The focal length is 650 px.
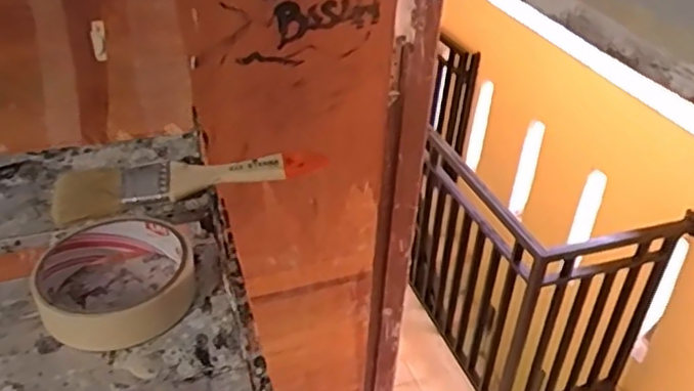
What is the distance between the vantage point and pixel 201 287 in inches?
14.92

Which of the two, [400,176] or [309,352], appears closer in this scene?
[400,176]

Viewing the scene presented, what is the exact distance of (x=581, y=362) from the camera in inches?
98.81

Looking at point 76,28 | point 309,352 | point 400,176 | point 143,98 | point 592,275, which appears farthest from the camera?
point 592,275

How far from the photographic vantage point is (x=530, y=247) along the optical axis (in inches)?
86.17

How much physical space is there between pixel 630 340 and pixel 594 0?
2.157 meters

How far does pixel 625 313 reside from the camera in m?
2.387

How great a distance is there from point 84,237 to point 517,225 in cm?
201.9

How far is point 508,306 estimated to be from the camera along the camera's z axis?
241.5 cm

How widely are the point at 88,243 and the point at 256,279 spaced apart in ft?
3.141

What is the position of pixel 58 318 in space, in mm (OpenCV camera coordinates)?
(-148, 63, 334)

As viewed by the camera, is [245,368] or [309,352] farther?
[309,352]

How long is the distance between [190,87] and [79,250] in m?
0.695

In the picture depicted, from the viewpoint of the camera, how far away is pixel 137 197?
0.433m

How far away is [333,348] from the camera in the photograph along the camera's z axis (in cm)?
152.9

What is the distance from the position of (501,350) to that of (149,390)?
2.276 m

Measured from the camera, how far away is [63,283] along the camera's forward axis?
38.0 centimetres

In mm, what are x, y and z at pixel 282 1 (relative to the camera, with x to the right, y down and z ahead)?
(-102, -304, 1019)

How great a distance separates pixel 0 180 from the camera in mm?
464

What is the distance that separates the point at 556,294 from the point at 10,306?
2.094 metres

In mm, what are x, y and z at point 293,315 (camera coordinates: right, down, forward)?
(-118, 265, 1430)

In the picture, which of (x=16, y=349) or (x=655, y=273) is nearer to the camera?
(x=16, y=349)

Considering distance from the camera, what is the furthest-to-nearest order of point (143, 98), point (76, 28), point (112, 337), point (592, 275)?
point (592, 275) > point (143, 98) > point (76, 28) > point (112, 337)
